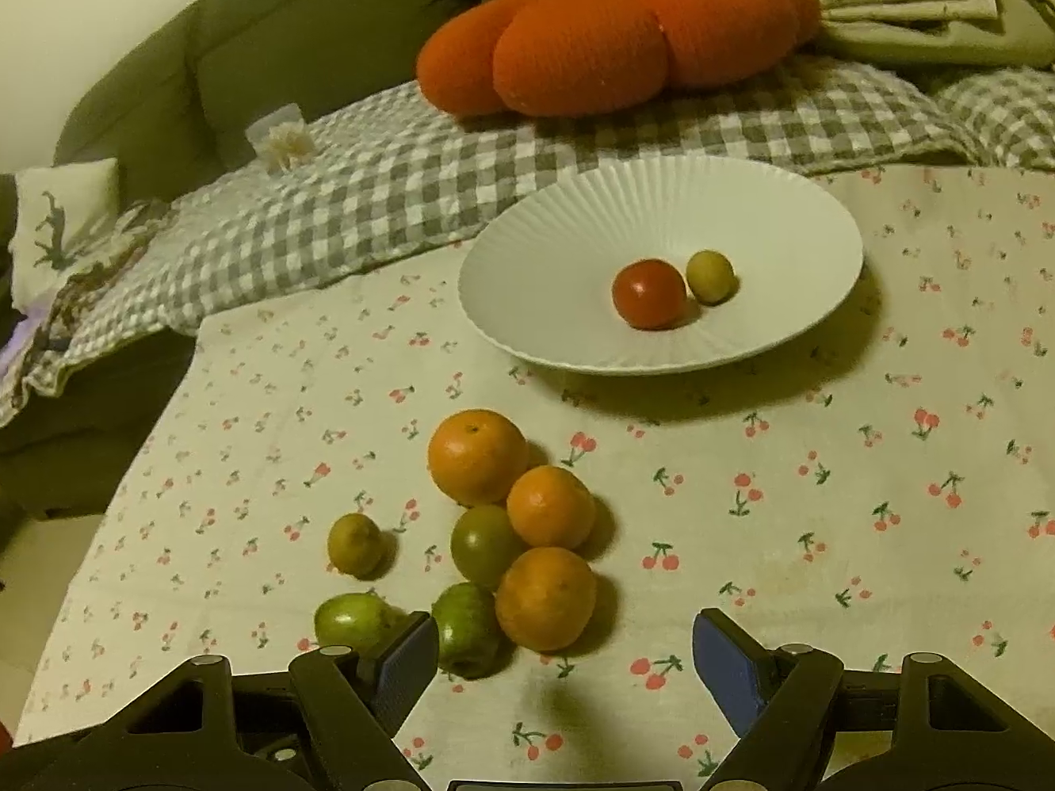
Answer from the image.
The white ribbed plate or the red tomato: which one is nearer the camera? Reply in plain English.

The red tomato is nearer.

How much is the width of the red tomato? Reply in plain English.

Close to 3.5 centimeters.

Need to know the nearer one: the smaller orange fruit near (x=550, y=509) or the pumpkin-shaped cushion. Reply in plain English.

The smaller orange fruit is closer to the camera.

